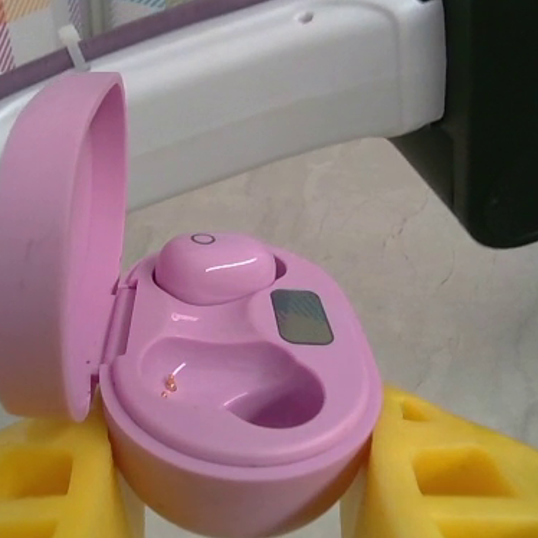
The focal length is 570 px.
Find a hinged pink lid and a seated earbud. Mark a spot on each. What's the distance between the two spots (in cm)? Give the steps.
Hinged pink lid: at (53, 251), depth ~ 5.4 cm
Seated earbud: at (210, 271), depth ~ 9.3 cm
Difference across the image ~ 1.5 cm
Depth difference = 9.3 - 5.4 = 3.9 cm
Distance = sqrt(difference across the image**2 + depth difference**2) = sqrt(1.5**2 + 3.9**2) = 4.2 cm
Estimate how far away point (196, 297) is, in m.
0.09
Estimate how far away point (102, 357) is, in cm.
7.9
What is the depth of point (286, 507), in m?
0.07
